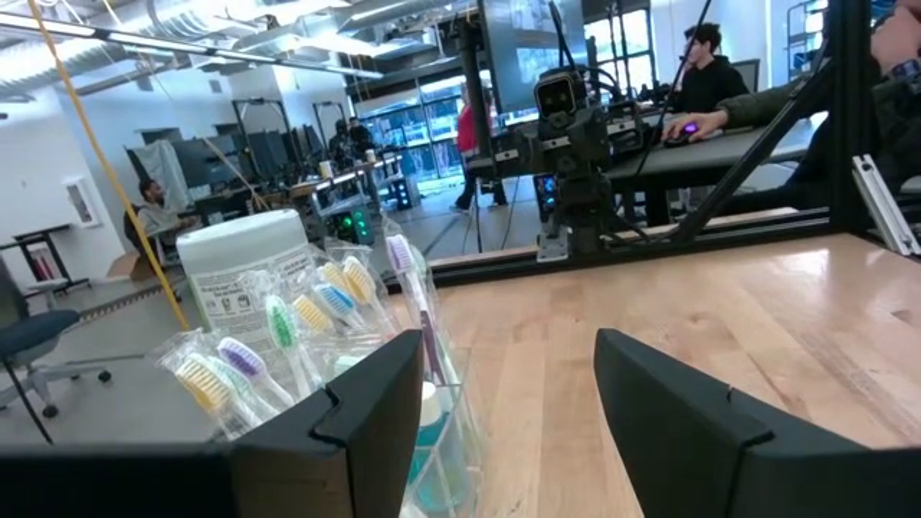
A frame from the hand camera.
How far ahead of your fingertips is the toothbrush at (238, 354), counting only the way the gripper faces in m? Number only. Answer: 0.139
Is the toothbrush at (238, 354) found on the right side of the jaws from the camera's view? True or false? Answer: False.
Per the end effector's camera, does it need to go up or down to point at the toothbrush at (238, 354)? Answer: down
